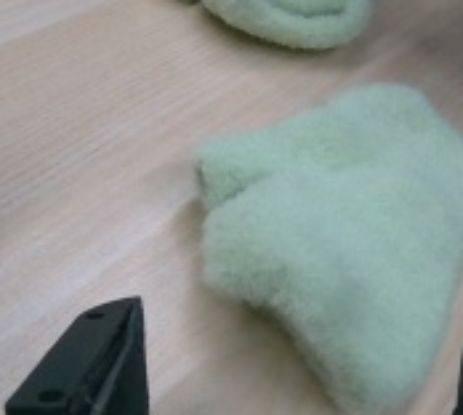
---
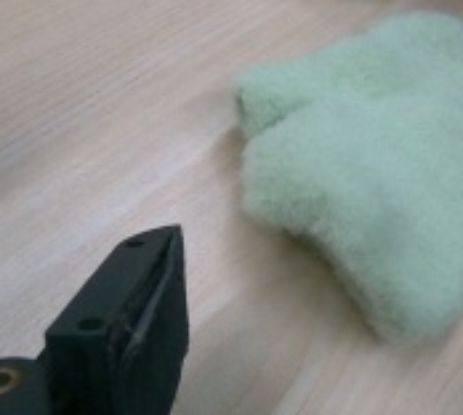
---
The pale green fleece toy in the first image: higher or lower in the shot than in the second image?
lower
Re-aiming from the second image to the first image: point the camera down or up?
up
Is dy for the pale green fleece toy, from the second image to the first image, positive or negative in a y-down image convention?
positive
